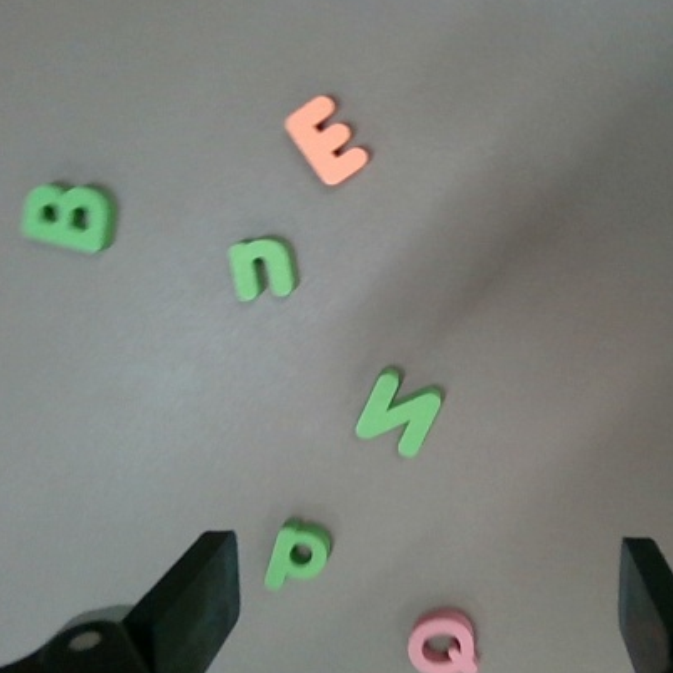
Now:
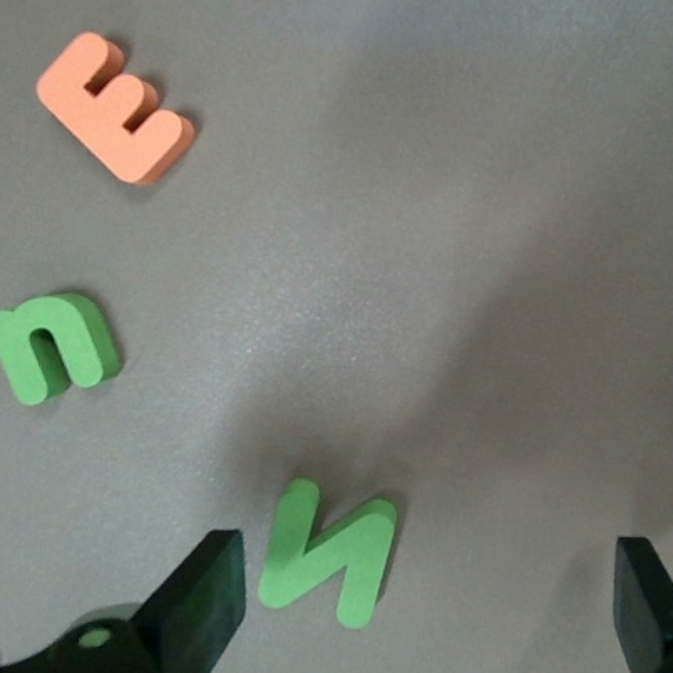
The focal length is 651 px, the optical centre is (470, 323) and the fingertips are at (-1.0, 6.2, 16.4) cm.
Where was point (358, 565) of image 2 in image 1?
[416, 421]
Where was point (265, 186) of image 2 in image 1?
[402, 196]
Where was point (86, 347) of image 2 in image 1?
[284, 273]
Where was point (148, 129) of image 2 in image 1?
[346, 157]
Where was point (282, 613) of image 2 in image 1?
[368, 443]
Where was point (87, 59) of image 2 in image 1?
[319, 111]
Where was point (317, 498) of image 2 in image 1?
[399, 380]
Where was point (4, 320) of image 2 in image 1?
[239, 249]
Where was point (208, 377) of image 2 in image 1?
[347, 298]
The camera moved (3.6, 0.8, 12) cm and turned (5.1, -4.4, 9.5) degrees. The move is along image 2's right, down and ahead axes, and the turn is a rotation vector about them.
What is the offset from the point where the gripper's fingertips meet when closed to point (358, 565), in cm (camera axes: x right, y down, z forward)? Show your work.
Match in image 1: (416, 421)
Lens distortion: small
Corrected for the turn = (416, 421) rotated by (-5.1, 4.4, -9.5) degrees = (487, 484)
Parallax in x = 487 - 358 = 129 px
Pixels from centre = 487 - 470 = 17 px
Depth = (focal length * move right - pixels from centre * move ahead) / parallax = (651 * 3.6 - 17 * 12) / 129 = (2343.6 - 204) / 129 = 2139.6 / 129 = 16.6 cm
Right of the camera = (x - centre x) * depth / focal length = (358 - 470) * 16.6 / 651 = -2.9 cm
Down from the camera = (y - centre y) * depth / focal length = (565 - 323) * 16.6 / 651 = 6.2 cm
From the fingertips = (right, down, depth) - fingertips = (-2.9, 6.2, 16.6) - (-1.0, 6.2, 16.4) = (-1.9, 0.0, 0.2) cm
Between the fingers? yes
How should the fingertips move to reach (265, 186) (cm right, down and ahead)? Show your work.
Match in image 1: (402, 196)
Lens distortion: small
Corrected for the turn = (402, 196) rotated by (-5.1, 4.4, -9.5) degrees = (438, 264)
Parallax in x = 438 - 265 = 173 px
Pixels from centre = 438 - 470 = -32 px
Depth = (focal length * move right - pixels from centre * move ahead) / parallax = (651 * 3.6 - (-32) * 12) / 173 = (2343.6 - (-384)) / 173 = 2727.6 / 173 = 15.8 cm
Right of the camera = (x - centre x) * depth / focal length = (265 - 470) * 15.8 / 651 = -5.0 cm
Down from the camera = (y - centre y) * depth / focal length = (186 - 323) * 15.8 / 651 = -3.3 cm
From the fingertips = (right, down, depth) - fingertips = (-5.0, -3.3, 15.8) - (-1.0, 6.2, 16.4) = (-4.0, -9.5, -0.6) cm
Between the fingers? no
